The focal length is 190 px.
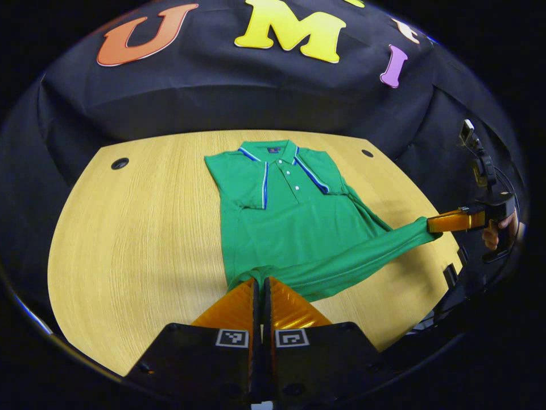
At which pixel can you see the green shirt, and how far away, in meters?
(294, 222), 0.308 meters

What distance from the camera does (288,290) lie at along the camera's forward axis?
4.70 inches

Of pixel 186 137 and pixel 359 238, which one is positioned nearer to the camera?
pixel 359 238

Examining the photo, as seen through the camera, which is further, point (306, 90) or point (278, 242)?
point (306, 90)

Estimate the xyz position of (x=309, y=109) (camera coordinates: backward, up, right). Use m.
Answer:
(-0.542, 0.377, 0.131)

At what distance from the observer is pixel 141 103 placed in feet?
1.126

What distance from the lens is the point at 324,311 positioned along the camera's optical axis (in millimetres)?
204

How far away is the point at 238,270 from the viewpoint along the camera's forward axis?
23.1cm

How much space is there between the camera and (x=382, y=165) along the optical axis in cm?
57.8

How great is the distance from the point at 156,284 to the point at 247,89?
1.875ft

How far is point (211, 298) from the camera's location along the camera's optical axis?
196 millimetres

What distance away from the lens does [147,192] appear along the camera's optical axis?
0.297 metres

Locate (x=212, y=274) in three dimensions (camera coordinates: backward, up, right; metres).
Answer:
(-0.220, -0.107, -0.081)

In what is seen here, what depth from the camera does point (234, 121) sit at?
20.25 inches

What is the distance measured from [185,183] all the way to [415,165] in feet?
3.335

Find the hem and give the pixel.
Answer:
(356,262)

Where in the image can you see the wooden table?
[140, 239]

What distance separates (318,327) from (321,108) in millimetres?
677

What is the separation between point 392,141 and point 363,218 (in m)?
0.752

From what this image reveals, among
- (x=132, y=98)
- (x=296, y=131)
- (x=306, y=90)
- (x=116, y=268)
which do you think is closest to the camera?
(x=116, y=268)
